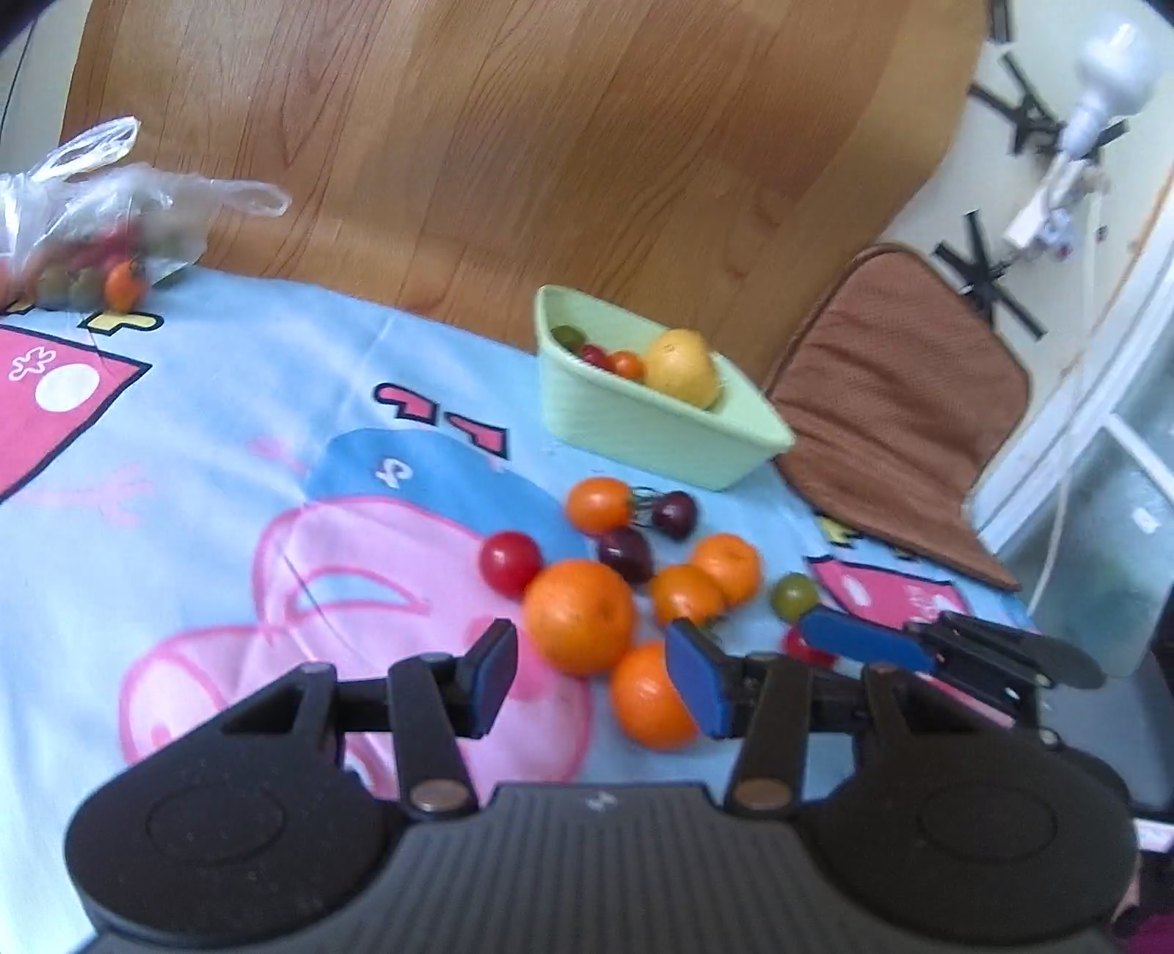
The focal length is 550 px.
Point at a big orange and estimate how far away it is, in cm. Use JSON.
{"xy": [580, 615], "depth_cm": 18.0}
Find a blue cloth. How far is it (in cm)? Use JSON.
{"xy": [220, 412], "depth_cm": 20.7}
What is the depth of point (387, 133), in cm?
31.2
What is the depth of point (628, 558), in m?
0.23
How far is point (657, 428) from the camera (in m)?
0.30
